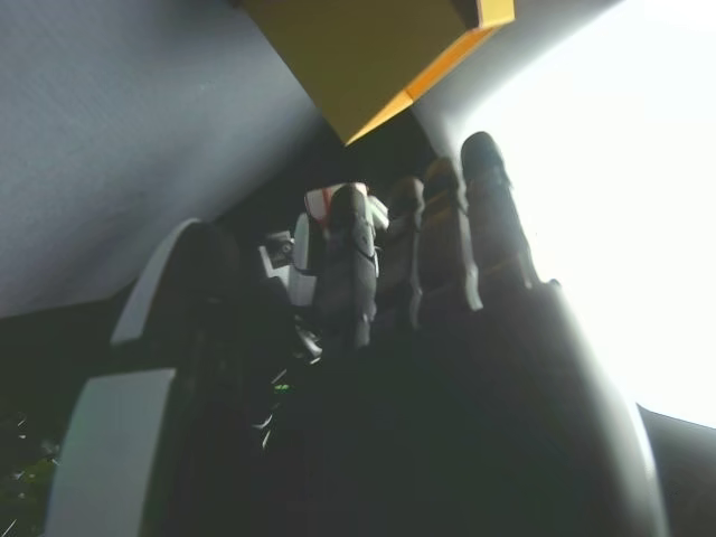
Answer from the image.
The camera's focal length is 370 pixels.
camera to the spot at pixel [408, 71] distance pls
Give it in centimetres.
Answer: 17.7 cm.
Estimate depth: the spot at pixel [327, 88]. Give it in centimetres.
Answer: 19.7 cm.
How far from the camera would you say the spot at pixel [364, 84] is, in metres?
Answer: 0.188 m.
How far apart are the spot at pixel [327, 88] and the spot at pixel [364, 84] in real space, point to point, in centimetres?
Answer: 2.2 cm.
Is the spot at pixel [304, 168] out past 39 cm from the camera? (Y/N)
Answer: Y.
